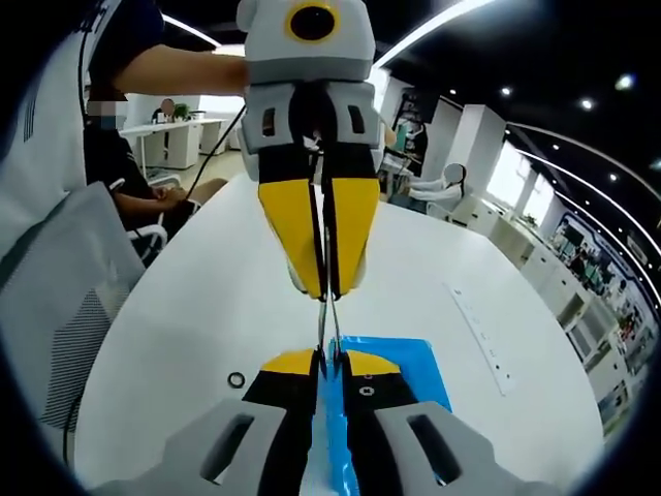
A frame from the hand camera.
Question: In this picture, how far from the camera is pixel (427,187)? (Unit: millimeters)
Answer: roughly 2045 millimeters

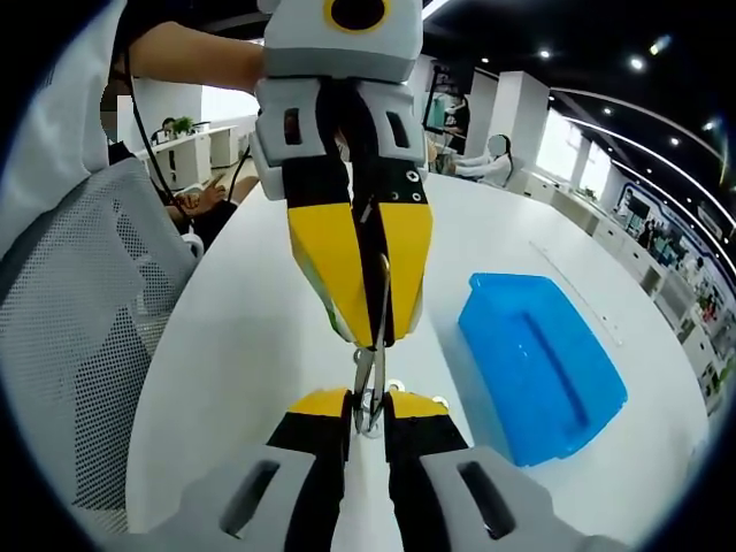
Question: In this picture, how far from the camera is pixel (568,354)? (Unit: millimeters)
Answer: roughly 179 millimeters

